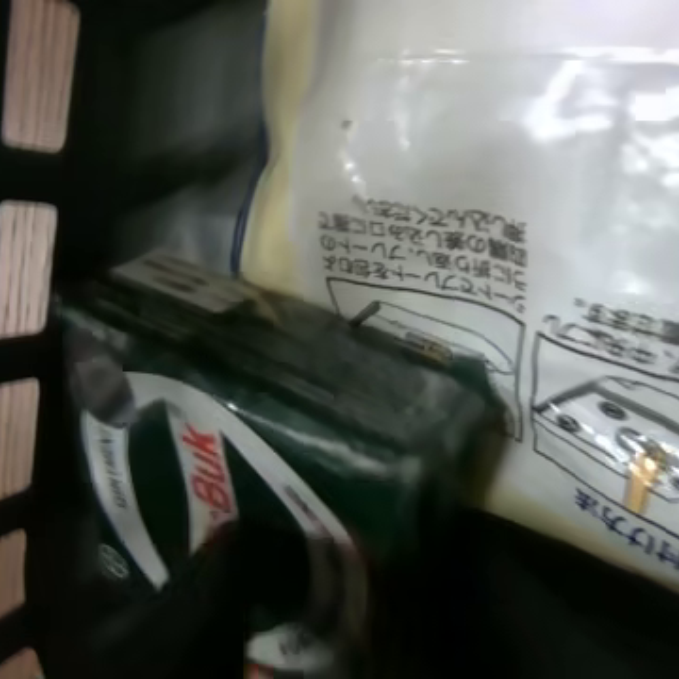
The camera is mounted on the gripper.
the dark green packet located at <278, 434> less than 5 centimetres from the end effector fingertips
yes
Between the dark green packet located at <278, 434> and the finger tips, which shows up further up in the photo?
the dark green packet located at <278, 434>
